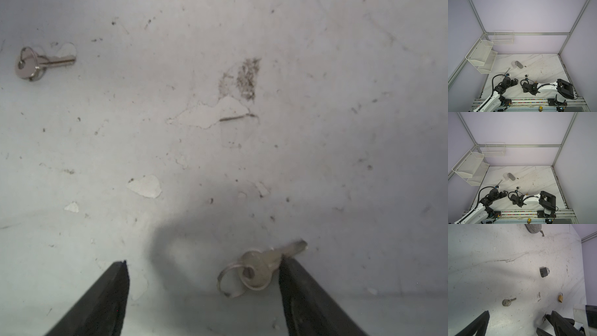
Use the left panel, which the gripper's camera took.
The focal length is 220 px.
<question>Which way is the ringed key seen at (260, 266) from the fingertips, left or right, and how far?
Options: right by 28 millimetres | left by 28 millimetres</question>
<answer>right by 28 millimetres</answer>
